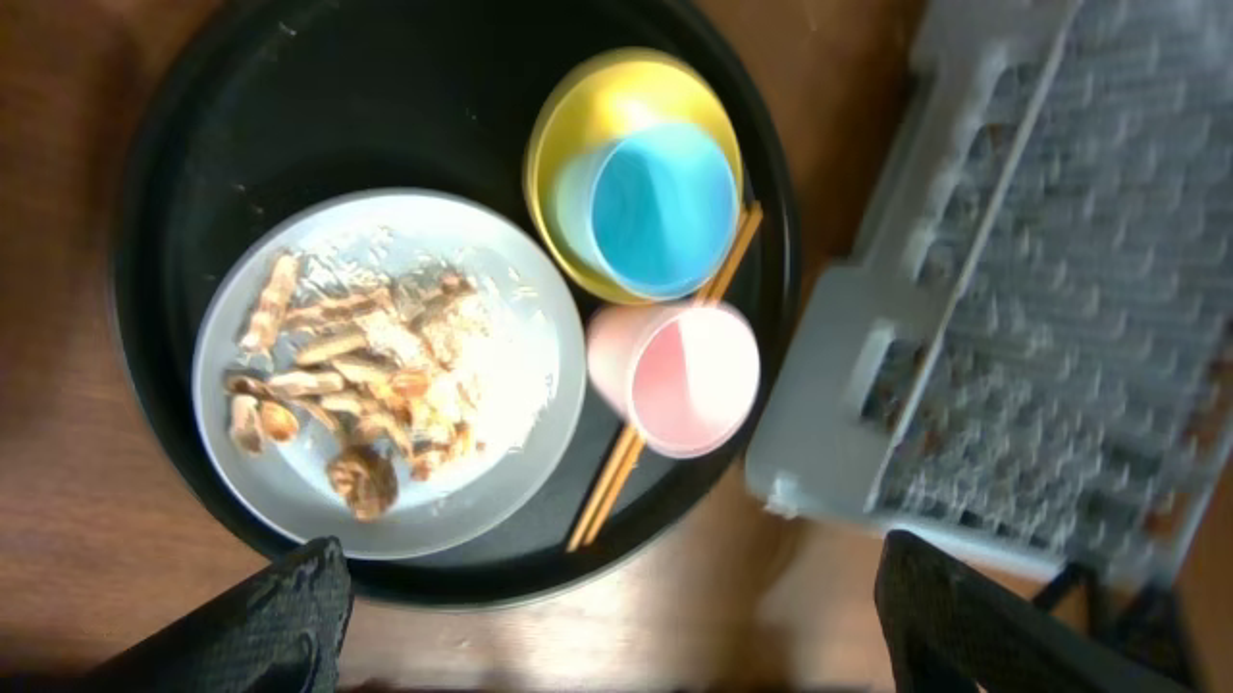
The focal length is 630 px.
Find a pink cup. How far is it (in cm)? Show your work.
Pixel: (675, 366)
Edge pixels: (673, 305), (673, 457)
Size in the image = 457 - 305 = 152 px
Real size ≈ 7.8 cm
Depth = focal length · real size / size in the image = 630 · 7.8 / 152 = 32.3 cm
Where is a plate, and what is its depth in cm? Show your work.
Pixel: (388, 231)
Edge pixels: (193, 375), (584, 375)
Size in the image = 584 - 193 = 391 px
Real size ≈ 18.8 cm
Depth = focal length · real size / size in the image = 630 · 18.8 / 391 = 30.3 cm
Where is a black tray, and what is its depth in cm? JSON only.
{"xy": [332, 97], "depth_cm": 28.8}
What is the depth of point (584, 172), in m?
0.278
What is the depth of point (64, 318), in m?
0.261
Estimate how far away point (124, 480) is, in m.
0.282
